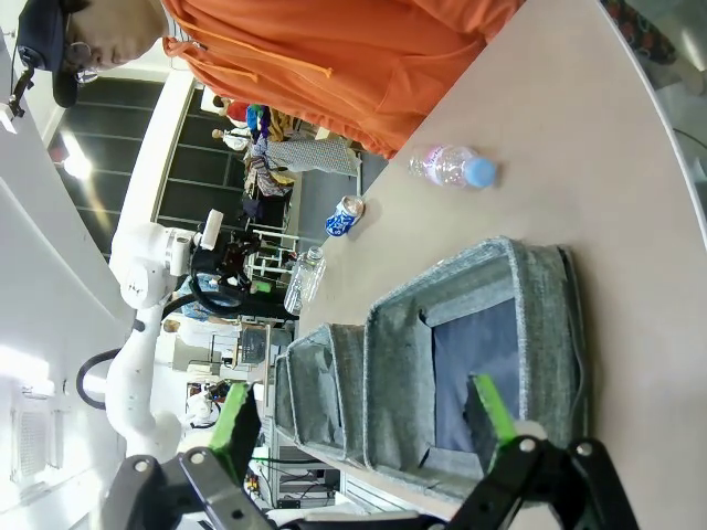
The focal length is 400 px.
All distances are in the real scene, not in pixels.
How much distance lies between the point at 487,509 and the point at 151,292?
29.68 inches

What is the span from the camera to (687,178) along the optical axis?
21.0 centimetres

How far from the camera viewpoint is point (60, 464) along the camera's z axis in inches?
99.50

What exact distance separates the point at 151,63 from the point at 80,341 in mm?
4949

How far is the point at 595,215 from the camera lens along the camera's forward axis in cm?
29.5

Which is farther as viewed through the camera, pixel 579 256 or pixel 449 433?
pixel 449 433

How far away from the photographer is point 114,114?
5488 millimetres

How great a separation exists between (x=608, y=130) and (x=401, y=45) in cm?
33.7

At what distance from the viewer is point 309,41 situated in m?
0.499

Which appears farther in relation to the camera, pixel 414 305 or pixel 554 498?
pixel 414 305

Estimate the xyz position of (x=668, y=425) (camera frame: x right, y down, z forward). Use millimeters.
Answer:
(224, 109, 201)

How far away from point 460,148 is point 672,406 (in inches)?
14.47

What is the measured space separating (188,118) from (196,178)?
121.7cm

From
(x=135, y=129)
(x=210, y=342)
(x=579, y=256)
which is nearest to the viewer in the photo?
(x=579, y=256)

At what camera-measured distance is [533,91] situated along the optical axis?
0.376 m

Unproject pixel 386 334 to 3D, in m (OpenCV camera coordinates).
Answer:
(0.044, 0.084, 0.530)

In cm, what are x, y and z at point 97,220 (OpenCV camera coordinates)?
(-387.0, -77.6, 510.8)

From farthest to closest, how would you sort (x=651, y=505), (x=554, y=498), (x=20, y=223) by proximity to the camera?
1. (x=20, y=223)
2. (x=651, y=505)
3. (x=554, y=498)

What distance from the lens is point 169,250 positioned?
2.291 feet

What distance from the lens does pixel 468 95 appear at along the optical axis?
501 mm

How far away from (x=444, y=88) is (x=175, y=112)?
22.409 feet

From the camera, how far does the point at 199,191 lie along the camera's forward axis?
6267mm

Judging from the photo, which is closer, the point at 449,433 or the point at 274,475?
the point at 449,433
